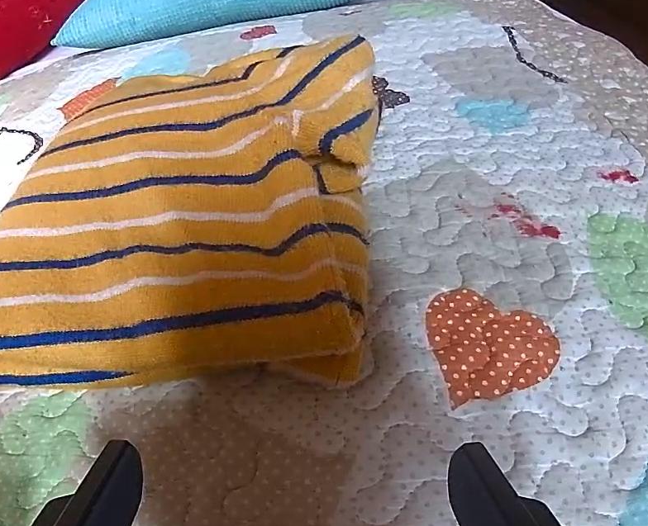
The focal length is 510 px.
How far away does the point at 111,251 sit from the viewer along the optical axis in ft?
0.66

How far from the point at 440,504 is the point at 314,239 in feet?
0.36

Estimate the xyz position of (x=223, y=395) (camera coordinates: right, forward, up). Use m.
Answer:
(-0.041, 0.202, -0.055)

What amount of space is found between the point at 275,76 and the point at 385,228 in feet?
0.37

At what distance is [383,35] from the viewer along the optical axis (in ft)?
1.61

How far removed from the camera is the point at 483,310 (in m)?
0.22

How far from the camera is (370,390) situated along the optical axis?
19.6 centimetres

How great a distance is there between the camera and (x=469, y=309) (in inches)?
8.68

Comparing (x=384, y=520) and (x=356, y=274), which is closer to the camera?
(x=384, y=520)

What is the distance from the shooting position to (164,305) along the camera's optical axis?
0.18 m

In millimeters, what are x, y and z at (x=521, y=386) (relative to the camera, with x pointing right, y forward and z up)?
(79, 186, -47)

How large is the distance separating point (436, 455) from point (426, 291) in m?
0.08

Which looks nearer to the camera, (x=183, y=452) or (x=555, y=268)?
(x=183, y=452)

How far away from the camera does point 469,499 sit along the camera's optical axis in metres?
0.10

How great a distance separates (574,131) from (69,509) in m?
0.36

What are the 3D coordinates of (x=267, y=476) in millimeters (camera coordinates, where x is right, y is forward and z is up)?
(-20, 174, -78)

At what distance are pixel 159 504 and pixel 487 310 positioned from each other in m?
0.16

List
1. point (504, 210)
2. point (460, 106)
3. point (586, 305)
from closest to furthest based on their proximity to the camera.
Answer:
point (586, 305) < point (504, 210) < point (460, 106)

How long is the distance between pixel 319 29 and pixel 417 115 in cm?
26.3

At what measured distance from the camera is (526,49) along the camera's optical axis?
0.43m

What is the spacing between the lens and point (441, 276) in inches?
9.33

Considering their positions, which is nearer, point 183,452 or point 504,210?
point 183,452

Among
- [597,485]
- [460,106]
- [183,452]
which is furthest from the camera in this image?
[460,106]
